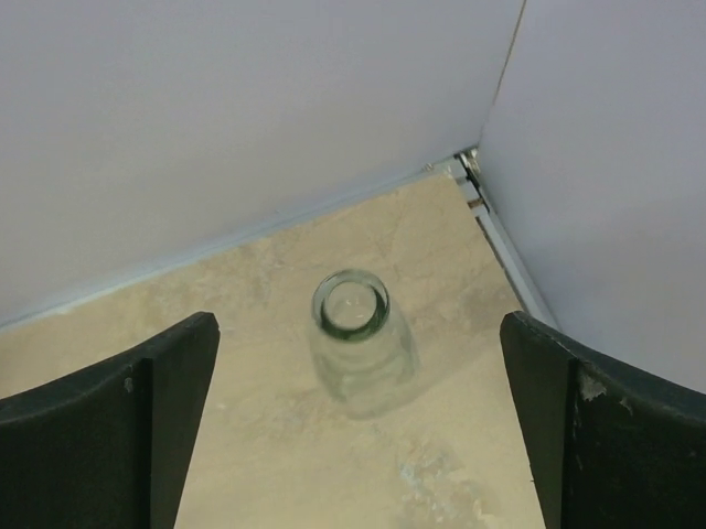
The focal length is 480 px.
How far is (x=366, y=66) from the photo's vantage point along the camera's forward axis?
0.346 metres

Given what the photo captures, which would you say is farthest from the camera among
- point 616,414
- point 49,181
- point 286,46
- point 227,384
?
point 227,384

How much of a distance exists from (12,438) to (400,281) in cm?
40.2

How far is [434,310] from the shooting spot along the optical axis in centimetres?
44.3

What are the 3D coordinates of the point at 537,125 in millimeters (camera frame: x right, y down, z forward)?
(151, -114, 387)

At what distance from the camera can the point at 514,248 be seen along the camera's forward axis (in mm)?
496

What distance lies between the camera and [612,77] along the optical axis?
11.39 inches

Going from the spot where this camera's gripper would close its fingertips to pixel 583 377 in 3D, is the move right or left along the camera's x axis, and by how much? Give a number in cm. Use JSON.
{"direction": "right", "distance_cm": 4.5}

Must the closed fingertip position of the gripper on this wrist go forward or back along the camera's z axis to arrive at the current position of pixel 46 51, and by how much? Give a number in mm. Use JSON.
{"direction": "forward", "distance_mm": 102}

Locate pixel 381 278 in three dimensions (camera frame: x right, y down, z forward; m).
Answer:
(0.027, 0.013, 0.456)

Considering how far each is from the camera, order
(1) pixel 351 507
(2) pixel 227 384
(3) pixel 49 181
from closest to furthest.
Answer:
(3) pixel 49 181 < (1) pixel 351 507 < (2) pixel 227 384

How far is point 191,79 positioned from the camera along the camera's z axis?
0.301 metres

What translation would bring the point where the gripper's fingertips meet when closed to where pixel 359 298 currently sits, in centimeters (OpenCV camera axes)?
(0.4, 1.4, 30.1)

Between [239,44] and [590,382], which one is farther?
[239,44]

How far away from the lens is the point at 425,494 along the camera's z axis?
0.387 meters

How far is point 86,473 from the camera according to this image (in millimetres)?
79

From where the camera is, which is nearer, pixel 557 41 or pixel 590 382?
pixel 590 382

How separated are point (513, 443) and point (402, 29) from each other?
0.335 metres

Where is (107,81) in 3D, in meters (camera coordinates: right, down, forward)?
(-0.142, -0.106, 0.280)

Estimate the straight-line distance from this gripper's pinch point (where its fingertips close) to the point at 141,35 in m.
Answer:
0.216

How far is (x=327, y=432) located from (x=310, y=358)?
0.066 m

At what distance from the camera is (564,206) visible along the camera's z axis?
392mm

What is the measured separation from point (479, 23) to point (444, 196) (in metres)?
0.173

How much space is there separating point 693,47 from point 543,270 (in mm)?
257

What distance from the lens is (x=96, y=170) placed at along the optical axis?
0.337 meters

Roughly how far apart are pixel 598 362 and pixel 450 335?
0.340 meters

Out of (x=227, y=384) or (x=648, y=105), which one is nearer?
(x=648, y=105)
